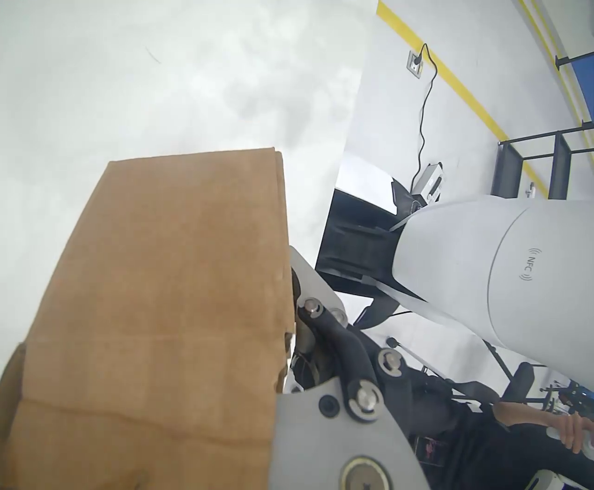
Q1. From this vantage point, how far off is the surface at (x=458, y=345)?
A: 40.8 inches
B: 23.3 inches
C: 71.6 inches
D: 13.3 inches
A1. C

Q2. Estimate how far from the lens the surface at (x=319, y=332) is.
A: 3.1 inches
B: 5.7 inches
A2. A

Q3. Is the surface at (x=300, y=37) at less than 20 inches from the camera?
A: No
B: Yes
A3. B

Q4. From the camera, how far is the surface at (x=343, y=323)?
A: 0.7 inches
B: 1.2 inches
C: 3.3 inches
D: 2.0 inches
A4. C

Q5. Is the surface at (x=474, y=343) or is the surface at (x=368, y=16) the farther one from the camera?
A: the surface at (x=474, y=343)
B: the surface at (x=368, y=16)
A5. A

